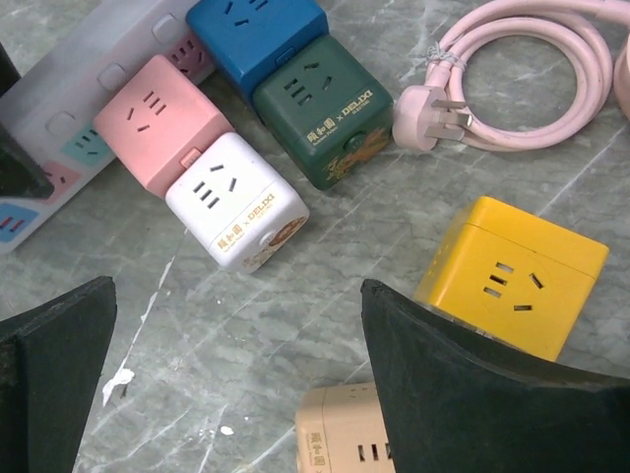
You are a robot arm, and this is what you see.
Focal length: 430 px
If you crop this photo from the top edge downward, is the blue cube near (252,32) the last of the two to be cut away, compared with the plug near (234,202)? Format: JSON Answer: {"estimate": "no"}
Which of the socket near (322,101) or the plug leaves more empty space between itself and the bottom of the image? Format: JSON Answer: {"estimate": "the socket"}
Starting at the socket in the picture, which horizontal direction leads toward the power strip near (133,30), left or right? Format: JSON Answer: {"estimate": "left"}
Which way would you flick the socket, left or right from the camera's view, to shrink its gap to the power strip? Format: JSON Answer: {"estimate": "left"}
